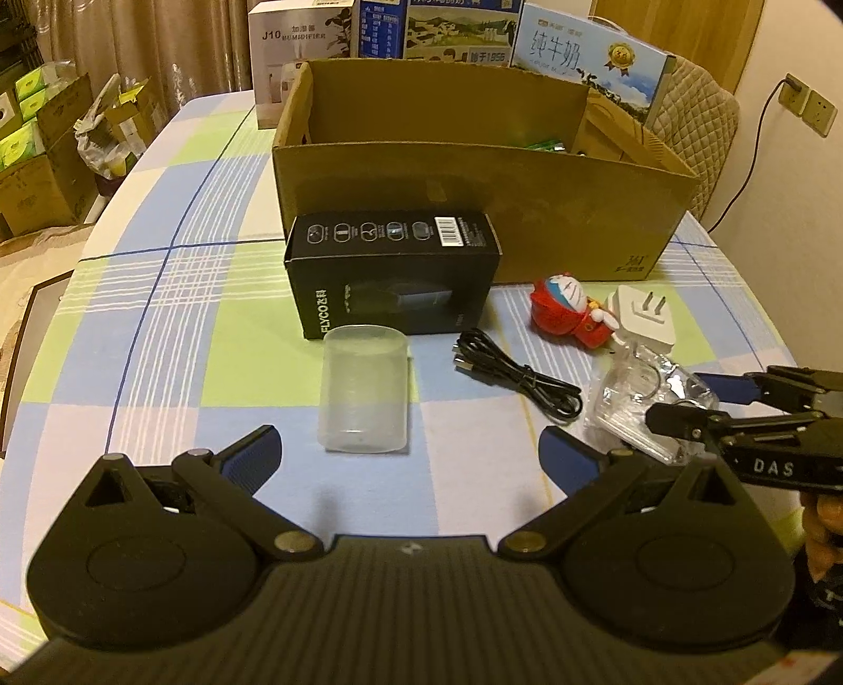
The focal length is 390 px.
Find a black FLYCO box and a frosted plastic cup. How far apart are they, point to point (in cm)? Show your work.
Black FLYCO box: at (411, 272), depth ≈ 23.4 cm
Frosted plastic cup: at (364, 362), depth ≈ 26.1 cm
Difference across the image ≈ 6.4 cm
Depth difference = 26.1 - 23.4 = 2.7 cm
Total distance = √(difference across the image² + depth difference²) = √(6.4² + 2.7²) = 6.9 cm
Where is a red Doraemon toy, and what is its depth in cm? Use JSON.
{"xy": [563, 310], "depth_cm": 26.5}
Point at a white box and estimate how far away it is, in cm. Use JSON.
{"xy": [288, 31], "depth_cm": 36.5}
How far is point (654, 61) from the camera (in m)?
0.406
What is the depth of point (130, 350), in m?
0.252
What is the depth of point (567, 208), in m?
0.261
